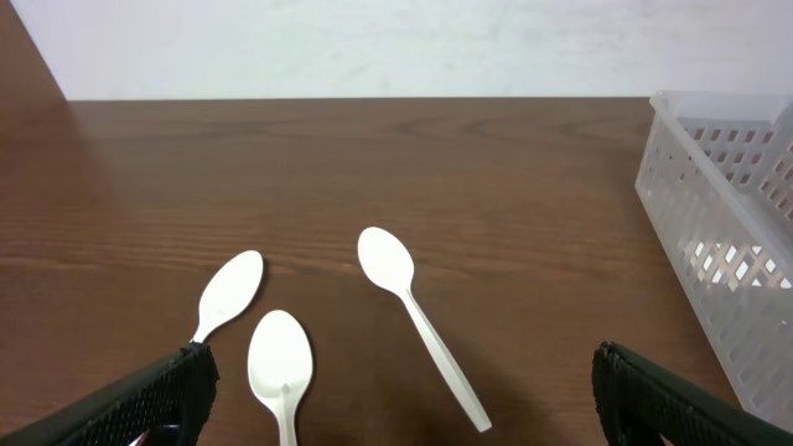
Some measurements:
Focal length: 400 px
Please report the distance between the fingertips and the white basket at (714, 181). In m, please. Digits only. -> 0.250
Give me the side offset to the white plastic spoon at (279, 353), measured from the fingertips. In m, please. -> 0.073 left
Report the depth value at the white plastic spoon at (279, 353). In m, please. Digits only. -> 0.244
